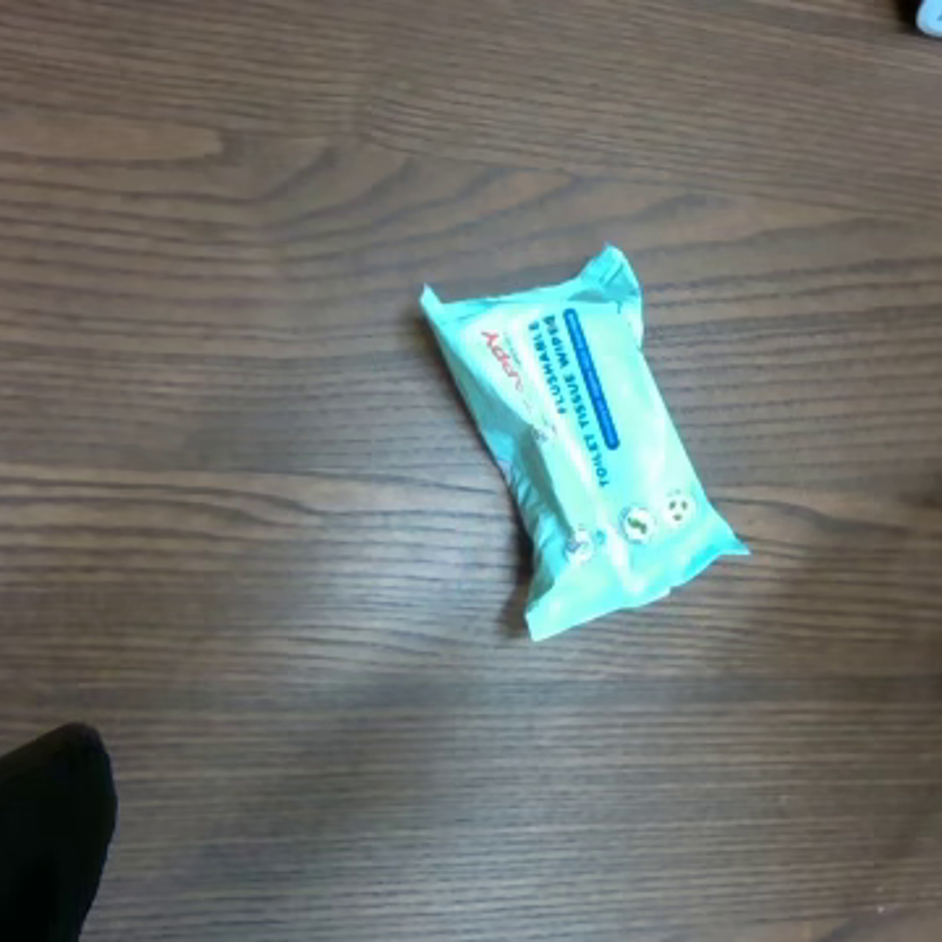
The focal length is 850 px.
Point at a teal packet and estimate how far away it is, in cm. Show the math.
Position in the image: (629, 532)
Edges: (539, 290), (642, 603)
Apparent span = √((642 - 539)² + (603 - 290)²) = 330 px
True span ≈ 11.3 cm
Distance from the camera = focal length × true span / apparent span = 850 × 11.3 / 330 = 29.1 cm
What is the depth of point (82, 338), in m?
0.282
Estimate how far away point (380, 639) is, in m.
0.293
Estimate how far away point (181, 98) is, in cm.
30.0
